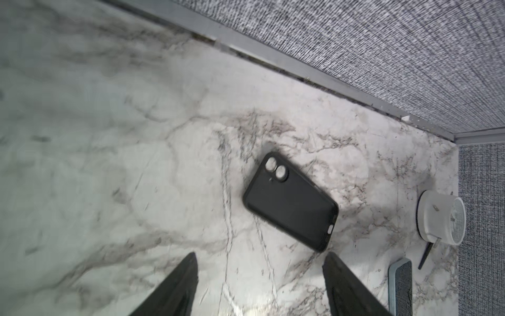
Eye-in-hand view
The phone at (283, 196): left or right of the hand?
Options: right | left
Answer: right
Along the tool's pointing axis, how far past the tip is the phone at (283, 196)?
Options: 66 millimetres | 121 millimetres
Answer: 121 millimetres
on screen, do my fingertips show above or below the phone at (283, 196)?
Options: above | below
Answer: below
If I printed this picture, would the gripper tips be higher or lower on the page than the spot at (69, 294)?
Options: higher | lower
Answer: higher
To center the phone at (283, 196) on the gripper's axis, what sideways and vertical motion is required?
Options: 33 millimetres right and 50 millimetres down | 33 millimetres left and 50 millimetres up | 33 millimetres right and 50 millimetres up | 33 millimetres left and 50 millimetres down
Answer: 33 millimetres right and 50 millimetres down
